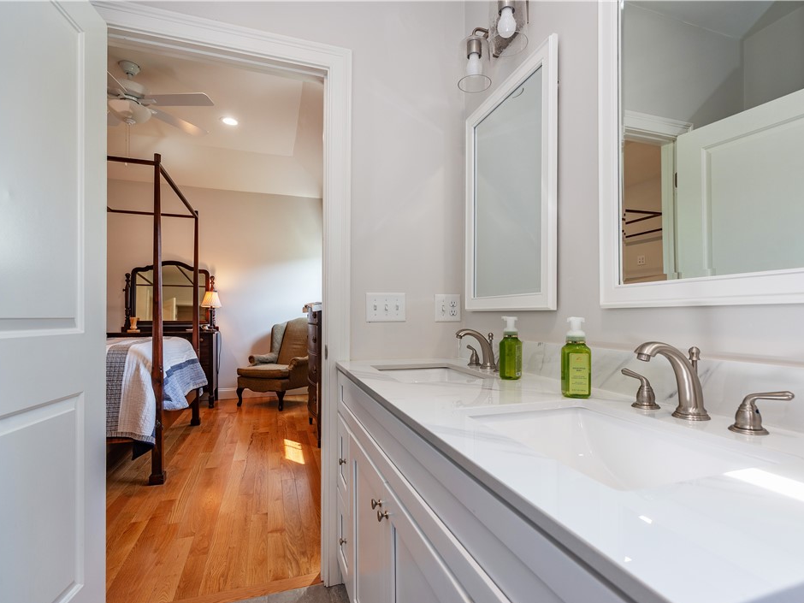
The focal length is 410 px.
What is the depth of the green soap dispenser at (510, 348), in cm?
127.4
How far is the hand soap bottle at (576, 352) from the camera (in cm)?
99.9
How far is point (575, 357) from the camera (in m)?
0.97
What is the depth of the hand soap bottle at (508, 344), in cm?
127.4
